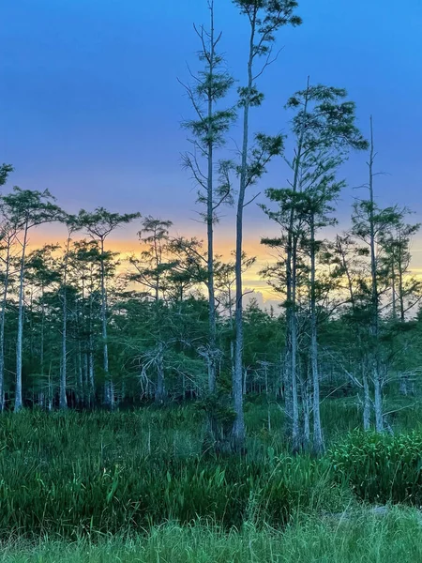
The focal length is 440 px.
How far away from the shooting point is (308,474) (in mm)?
5441

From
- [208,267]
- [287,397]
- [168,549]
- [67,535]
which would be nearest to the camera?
[168,549]

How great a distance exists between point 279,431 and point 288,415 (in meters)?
1.88

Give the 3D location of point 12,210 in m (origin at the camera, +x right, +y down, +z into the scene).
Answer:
(-10.92, -3.90, 24.12)

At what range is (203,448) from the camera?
10.9 m

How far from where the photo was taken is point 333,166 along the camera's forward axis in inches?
683

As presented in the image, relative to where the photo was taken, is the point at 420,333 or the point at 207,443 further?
the point at 420,333

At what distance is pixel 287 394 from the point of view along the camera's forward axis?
1596 cm

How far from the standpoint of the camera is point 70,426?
13391mm

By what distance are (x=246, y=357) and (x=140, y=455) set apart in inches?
1003

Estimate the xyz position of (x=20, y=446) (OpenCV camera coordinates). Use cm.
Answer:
(-479, 413, 1099)

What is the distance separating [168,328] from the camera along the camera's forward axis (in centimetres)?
1451

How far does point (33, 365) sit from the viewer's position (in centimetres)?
3678

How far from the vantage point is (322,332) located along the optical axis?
18.3m

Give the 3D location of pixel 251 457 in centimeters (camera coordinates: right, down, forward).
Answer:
(82, 354, 883)

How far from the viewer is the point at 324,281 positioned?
15680mm

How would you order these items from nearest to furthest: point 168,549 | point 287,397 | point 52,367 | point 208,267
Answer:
point 168,549 < point 208,267 < point 287,397 < point 52,367

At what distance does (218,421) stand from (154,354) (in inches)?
106

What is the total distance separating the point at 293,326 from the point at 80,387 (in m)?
24.4

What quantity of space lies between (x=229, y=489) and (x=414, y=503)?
2.31 metres

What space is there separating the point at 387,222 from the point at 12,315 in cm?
3362

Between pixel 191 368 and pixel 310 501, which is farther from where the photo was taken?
pixel 191 368
